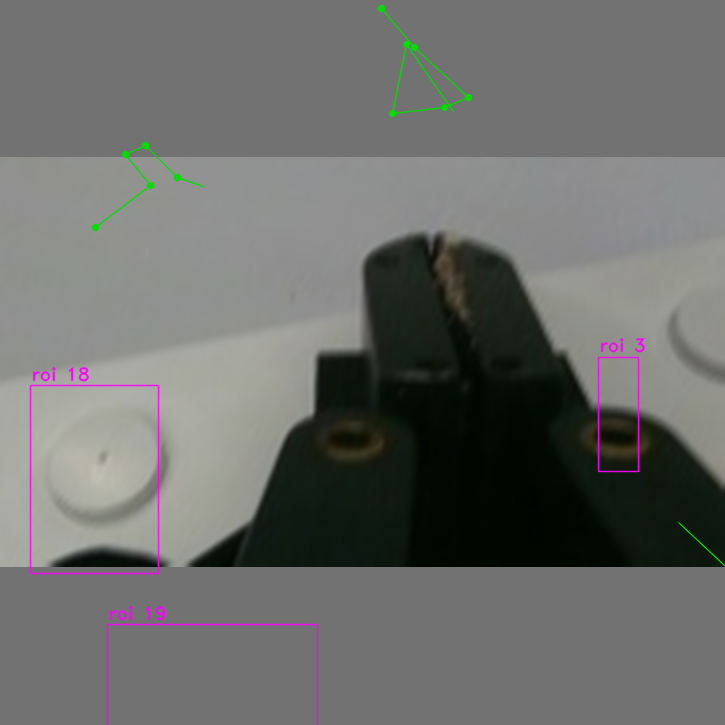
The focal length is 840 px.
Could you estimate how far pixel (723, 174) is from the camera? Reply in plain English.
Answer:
Judging by eye, pixel (723, 174) is 18.1 cm from the camera.
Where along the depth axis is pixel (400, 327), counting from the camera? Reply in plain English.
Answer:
Judging by eye, pixel (400, 327) is 8.7 cm from the camera.
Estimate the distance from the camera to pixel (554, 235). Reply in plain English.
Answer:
From the viewpoint of this photo, pixel (554, 235) is 17.2 cm away.
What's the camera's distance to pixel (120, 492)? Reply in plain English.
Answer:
From the viewpoint of this photo, pixel (120, 492) is 10.2 cm away.
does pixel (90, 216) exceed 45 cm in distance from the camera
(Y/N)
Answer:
N
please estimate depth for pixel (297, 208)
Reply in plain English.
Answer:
The distance from the camera to pixel (297, 208) is 18.0 cm.
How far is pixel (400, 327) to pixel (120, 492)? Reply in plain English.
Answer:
distance from pixel (400, 327) to pixel (120, 492) is roughly 4.2 cm
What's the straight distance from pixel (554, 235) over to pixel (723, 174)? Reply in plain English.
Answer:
A string stretched from pixel (554, 235) to pixel (723, 174) would measure 4.3 cm.
